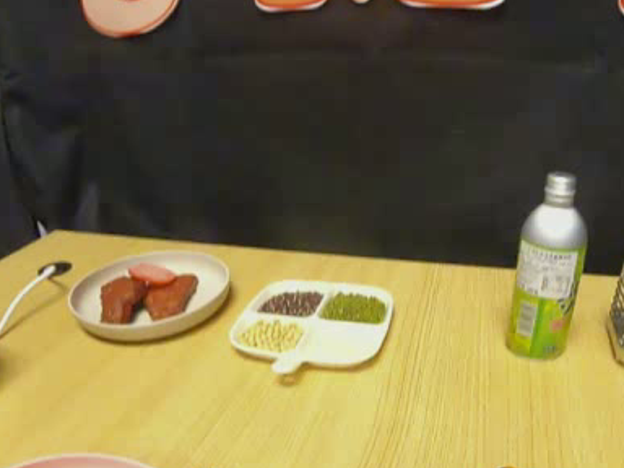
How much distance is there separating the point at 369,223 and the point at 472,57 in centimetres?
32.6

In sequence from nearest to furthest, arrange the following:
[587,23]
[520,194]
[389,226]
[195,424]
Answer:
[195,424]
[587,23]
[520,194]
[389,226]

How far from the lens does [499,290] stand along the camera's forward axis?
0.58 metres

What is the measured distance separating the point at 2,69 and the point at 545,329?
120.0 centimetres

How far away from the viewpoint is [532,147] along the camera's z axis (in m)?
0.67

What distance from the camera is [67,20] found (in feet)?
3.07

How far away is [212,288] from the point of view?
1.998 feet

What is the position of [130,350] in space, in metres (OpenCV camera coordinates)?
(-0.186, 0.132, 0.509)

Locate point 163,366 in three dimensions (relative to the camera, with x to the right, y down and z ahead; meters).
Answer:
(-0.144, 0.142, 0.479)

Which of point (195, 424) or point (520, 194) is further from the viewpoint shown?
point (520, 194)

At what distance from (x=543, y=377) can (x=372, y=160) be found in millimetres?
467

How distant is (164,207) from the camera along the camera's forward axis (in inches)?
39.56

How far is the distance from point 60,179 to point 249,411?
91.1cm

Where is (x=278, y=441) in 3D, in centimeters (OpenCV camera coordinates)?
(-2.8, 17.8, 37.4)

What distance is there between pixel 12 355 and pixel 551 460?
541 millimetres

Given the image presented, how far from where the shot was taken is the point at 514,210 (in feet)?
2.35

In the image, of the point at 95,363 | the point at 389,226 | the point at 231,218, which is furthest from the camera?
the point at 231,218

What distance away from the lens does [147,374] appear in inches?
18.46

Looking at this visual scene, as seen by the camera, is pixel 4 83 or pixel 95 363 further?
pixel 4 83

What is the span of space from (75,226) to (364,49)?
80.1 centimetres

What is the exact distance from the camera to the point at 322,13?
2.365 ft

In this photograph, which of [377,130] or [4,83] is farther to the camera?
[4,83]

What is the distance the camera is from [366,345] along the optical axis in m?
0.47
